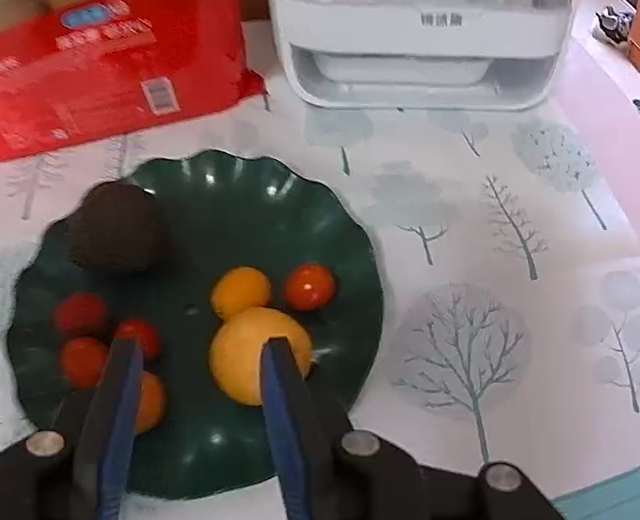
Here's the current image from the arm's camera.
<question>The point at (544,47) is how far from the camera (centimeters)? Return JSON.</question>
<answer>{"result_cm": 33.7}</answer>
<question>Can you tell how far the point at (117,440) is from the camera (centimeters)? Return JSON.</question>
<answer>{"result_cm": 8.1}</answer>
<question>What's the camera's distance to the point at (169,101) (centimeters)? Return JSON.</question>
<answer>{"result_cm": 38.4}</answer>
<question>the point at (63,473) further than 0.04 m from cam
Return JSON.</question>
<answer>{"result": true}</answer>
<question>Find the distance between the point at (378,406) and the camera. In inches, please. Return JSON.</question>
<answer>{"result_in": 10.9}</answer>
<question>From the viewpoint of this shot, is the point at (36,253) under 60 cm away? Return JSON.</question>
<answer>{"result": true}</answer>
